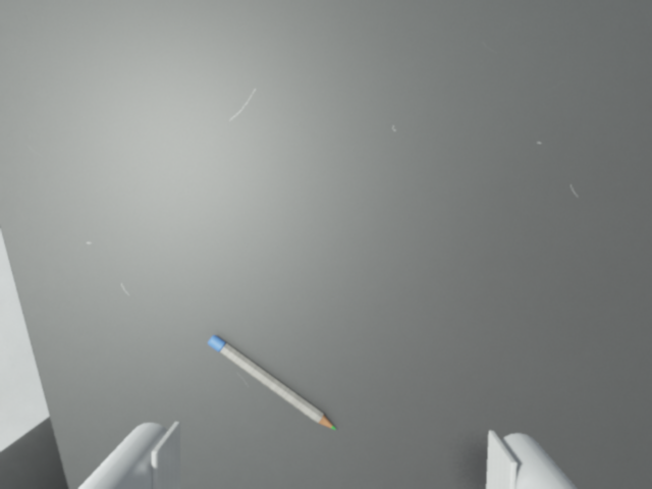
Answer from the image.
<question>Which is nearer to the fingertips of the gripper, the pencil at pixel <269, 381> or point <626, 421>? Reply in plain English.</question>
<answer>My pick is the pencil at pixel <269, 381>.</answer>
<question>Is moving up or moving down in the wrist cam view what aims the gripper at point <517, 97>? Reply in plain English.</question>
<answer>The answer is up.</answer>
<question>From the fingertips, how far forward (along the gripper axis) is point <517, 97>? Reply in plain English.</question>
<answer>Roughly 8.6 inches.</answer>
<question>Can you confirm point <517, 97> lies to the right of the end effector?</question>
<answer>yes</answer>
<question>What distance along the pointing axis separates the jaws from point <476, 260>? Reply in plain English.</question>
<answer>Point <476, 260>: 8.6 inches.</answer>
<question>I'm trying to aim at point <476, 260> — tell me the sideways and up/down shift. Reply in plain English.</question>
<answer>Correction is 3.6 inches to the right and 1.1 inches up.</answer>
